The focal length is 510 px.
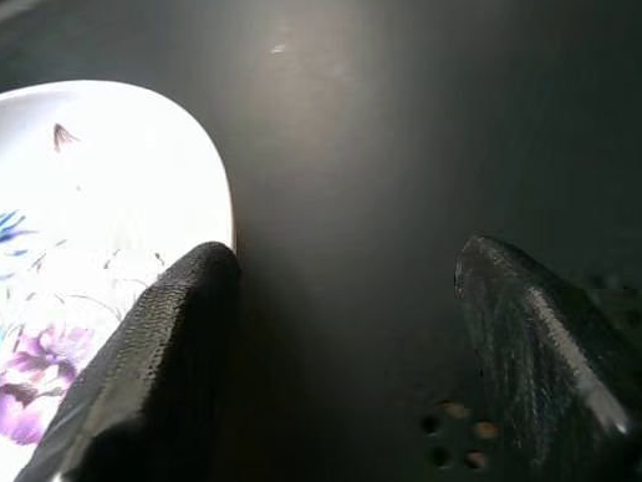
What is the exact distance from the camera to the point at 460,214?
0.506 feet

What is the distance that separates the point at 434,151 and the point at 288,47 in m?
0.110

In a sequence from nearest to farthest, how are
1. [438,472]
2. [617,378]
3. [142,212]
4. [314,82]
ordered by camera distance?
[617,378] < [438,472] < [142,212] < [314,82]

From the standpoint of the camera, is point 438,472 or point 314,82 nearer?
point 438,472

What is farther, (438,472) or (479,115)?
(479,115)

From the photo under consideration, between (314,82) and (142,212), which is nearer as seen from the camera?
(142,212)

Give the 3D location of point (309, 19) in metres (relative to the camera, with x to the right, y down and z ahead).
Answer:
(-0.006, -0.114, 0.257)

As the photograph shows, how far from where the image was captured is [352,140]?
19.0 centimetres

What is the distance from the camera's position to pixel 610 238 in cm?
13.7

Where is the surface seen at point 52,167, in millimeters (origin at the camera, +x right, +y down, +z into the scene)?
(-100, -27, 183)

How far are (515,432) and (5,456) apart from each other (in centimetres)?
11.8

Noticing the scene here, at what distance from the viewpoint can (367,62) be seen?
0.716 ft

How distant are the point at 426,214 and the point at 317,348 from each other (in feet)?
0.176

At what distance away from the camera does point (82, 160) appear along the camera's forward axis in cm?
17.9

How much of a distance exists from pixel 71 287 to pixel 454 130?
13.7 cm

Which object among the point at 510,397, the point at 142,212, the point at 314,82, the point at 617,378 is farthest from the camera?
the point at 314,82

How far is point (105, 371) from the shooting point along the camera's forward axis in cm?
6.5

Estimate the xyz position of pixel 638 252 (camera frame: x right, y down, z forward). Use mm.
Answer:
(82, 3, 133)

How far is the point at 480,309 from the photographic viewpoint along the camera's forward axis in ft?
0.326

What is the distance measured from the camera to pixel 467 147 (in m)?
0.171

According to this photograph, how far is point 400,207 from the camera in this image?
16.2cm

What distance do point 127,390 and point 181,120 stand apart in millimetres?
99

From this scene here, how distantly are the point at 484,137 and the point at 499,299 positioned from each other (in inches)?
3.87
